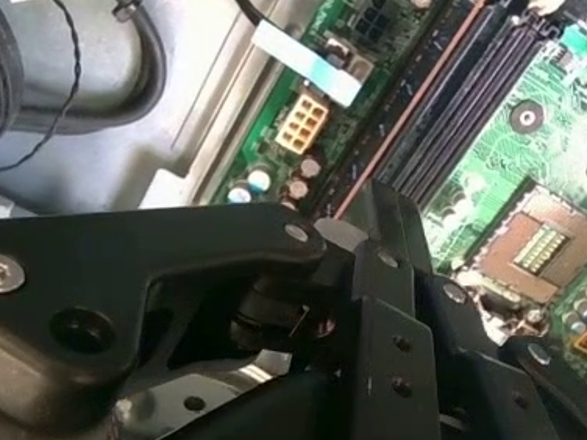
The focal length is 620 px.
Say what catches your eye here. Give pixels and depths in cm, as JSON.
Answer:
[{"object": "ram", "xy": [411, 102], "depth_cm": 17.6}]

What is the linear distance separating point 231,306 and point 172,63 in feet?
0.46

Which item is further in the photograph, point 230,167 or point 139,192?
point 139,192

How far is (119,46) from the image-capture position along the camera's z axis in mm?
223

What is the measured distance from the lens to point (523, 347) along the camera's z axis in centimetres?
11.2

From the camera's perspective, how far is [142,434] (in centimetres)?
29.8

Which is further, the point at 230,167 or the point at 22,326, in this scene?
the point at 230,167

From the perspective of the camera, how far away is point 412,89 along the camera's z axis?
181 mm

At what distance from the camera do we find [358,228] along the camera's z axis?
0.14 meters

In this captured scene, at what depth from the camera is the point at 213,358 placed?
104 mm

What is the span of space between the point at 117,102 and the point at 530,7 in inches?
5.73

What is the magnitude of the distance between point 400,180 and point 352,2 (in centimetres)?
6.1

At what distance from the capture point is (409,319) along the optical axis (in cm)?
9.8

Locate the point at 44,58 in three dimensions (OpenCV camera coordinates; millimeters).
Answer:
(-86, -56, 226)

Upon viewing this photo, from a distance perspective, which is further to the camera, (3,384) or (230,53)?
(230,53)

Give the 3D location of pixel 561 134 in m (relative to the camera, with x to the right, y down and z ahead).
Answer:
(0.095, -0.030, 0.211)

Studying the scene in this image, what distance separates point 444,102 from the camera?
0.20 m

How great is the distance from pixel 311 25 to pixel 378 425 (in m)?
0.15
